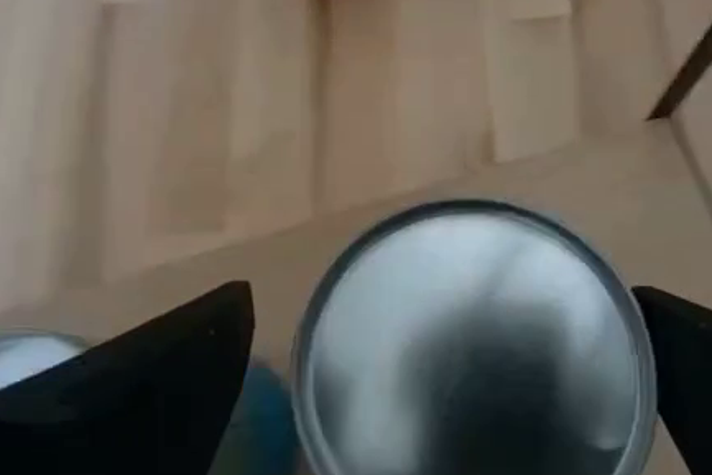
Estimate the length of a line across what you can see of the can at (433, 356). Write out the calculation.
Physical span ≈ 6.5 cm
Edge pixels: (293, 356), (651, 356)
Span in pixels = 651 − 293 = 358 px
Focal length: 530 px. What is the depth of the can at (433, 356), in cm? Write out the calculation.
Depth = focal length × physical span ÷ span in pixels = 530 × 6.5 ÷ 358 = 9.6 cm
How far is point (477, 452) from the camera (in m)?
0.093
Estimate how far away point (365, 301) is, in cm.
10.2
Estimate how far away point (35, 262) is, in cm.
28.0
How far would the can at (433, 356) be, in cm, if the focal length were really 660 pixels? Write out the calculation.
Depth = focal length × physical span ÷ span in pixels = 660 × 6.5 ÷ 358 = 12.0 cm
